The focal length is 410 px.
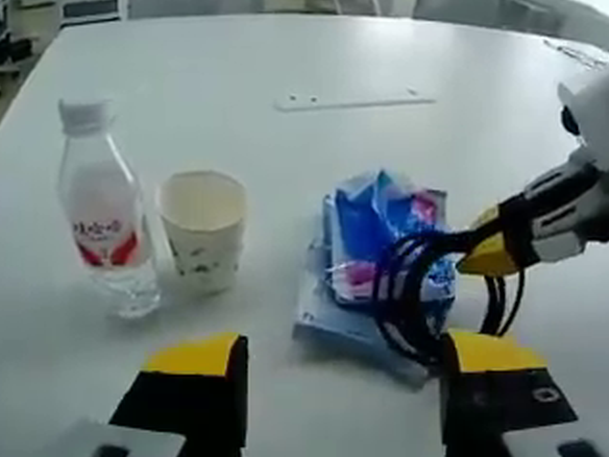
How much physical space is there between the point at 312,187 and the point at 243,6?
95.9 centimetres

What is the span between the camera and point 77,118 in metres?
0.192

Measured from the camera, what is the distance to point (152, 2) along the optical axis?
995mm

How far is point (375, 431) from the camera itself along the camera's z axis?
0.832 ft

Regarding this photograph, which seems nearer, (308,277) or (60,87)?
(308,277)

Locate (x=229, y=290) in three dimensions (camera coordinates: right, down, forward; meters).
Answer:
(-0.063, 0.053, 0.337)

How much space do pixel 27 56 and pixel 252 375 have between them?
3.627 m

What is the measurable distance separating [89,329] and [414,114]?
56.2 centimetres

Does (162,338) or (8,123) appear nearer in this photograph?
(162,338)

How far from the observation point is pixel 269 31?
916mm

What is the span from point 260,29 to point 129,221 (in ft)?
2.766

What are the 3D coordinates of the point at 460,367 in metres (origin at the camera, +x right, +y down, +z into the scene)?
(0.040, 0.038, 0.098)

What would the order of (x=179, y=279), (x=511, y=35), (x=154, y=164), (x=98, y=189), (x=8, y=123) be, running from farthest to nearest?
(x=511, y=35) → (x=8, y=123) → (x=154, y=164) → (x=179, y=279) → (x=98, y=189)

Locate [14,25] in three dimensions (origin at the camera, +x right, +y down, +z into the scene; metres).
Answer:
(-3.358, -2.050, 3.277)

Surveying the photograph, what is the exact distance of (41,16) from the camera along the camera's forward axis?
11.649ft

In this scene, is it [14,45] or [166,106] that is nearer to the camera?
[166,106]

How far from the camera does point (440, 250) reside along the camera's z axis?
0.971 feet

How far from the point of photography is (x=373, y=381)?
0.283 m

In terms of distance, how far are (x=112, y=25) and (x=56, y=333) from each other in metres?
0.920

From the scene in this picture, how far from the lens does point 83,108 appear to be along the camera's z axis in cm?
19.0

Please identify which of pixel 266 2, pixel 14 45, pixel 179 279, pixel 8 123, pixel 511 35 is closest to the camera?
pixel 179 279

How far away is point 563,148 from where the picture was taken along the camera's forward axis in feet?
1.980

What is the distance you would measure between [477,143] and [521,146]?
0.088 meters
